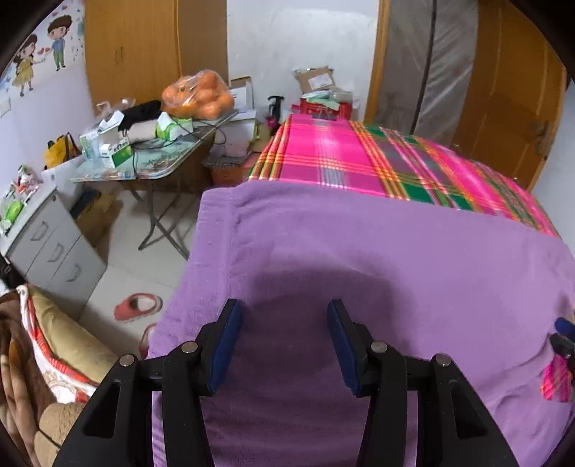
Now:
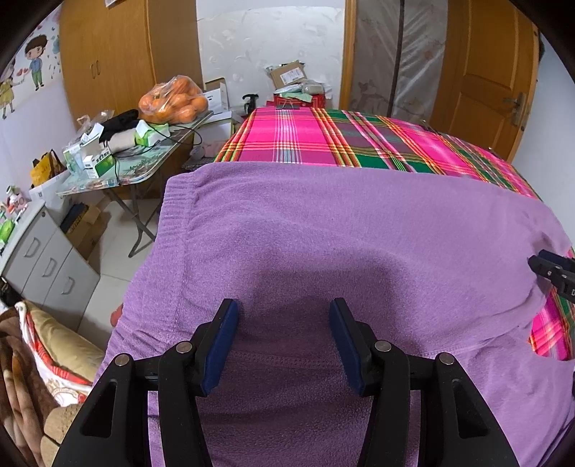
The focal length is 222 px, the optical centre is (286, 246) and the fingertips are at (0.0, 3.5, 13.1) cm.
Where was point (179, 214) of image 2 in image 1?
[218, 238]
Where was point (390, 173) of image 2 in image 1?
[436, 209]
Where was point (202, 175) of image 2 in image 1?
[244, 193]
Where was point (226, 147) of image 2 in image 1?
[263, 157]
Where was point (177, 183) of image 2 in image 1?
[214, 200]
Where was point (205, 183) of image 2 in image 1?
[248, 203]
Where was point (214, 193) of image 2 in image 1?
[258, 217]
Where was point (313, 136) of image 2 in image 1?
[355, 155]
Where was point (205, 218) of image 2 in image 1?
[248, 247]
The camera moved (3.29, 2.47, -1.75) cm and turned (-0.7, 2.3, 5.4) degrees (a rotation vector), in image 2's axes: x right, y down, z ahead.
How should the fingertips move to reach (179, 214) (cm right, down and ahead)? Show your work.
Same point in image 1: (218, 238)
Lens distortion: too large to triangulate
Depth ≈ 16.2 cm
Right of the camera ≈ -8.6 cm
Down from the camera ≈ -2.6 cm
From the fingertips = (right, down, depth) − fingertips = (-8.6, -2.6, 16.2) − (0.0, 3.5, 13.1) = (-8.6, -6.1, 3.1) cm
Would the fingertips close on that exact spot? no
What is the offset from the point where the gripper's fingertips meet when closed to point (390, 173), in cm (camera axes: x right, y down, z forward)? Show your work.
Same point in image 1: (436, 209)
Lens distortion: too large to triangulate
Depth ≈ 21.8 cm
Right of the camera ≈ 11.6 cm
Down from the camera ≈ -8.1 cm
From the fingertips = (right, down, depth) − fingertips = (11.6, -8.1, 21.8) − (0.0, 3.5, 13.1) = (11.6, -11.6, 8.7) cm
Would the fingertips close on that exact spot? no
